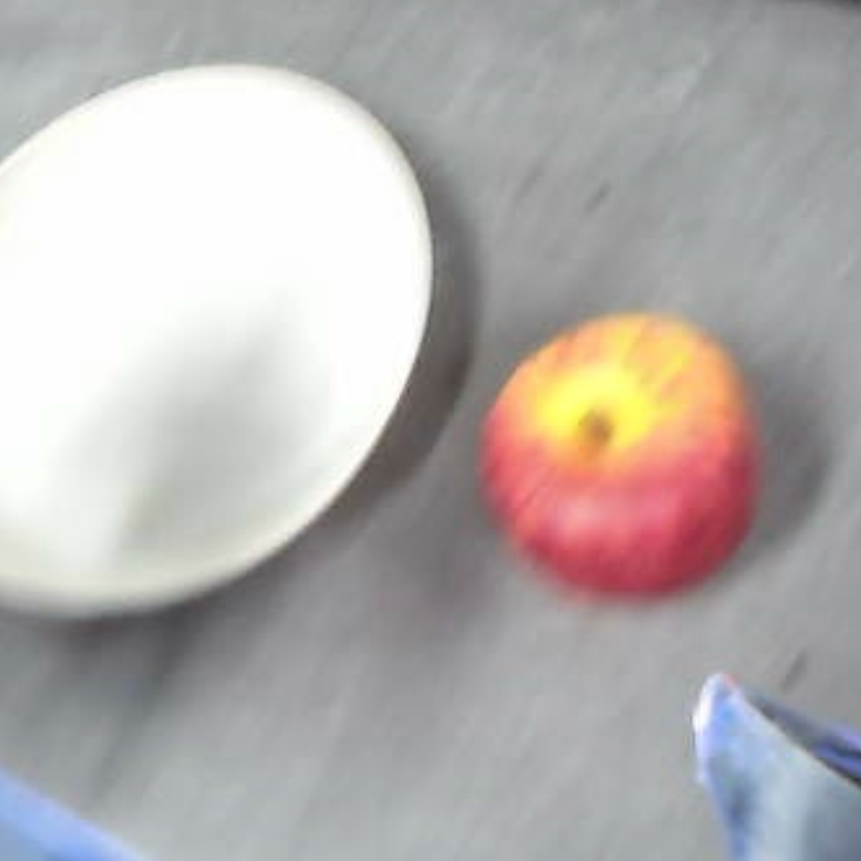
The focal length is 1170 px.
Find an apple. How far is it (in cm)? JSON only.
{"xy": [618, 468], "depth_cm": 28.9}
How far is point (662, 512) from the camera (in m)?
0.28
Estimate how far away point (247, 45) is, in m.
0.47
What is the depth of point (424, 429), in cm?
38.2
